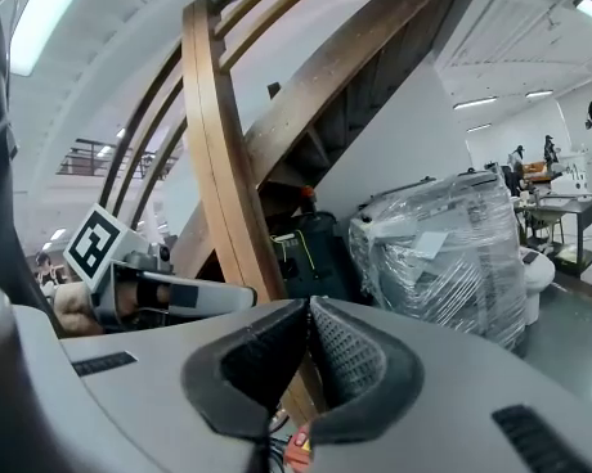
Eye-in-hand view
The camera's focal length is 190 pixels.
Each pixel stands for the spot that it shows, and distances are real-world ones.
spatial distance point (330, 176) to point (270, 248) = 135 cm
point (371, 192) depth (from camera) = 184 cm
point (348, 109) camera depth = 96 cm
point (133, 158) camera distance = 79 cm
sensor-to-point (180, 122) distance = 69 cm
more distant: point (292, 27) or point (270, 248) = point (292, 27)
point (330, 176) distance from viewpoint = 188 cm
